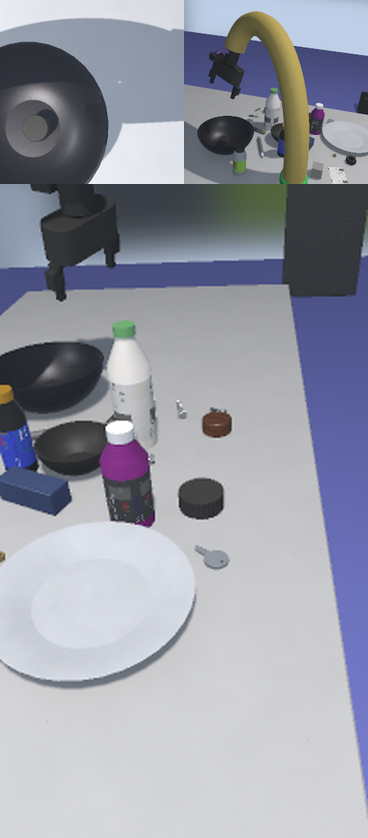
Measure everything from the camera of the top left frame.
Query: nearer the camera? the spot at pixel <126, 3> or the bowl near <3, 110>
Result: the bowl near <3, 110>
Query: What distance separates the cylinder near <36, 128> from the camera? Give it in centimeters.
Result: 27.2 centimeters
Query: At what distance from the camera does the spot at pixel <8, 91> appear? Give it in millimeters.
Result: 297 millimeters
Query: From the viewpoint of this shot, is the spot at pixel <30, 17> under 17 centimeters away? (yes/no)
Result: no
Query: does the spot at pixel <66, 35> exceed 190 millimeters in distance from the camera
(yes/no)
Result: yes
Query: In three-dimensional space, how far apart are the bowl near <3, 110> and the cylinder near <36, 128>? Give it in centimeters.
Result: 6.5 centimeters
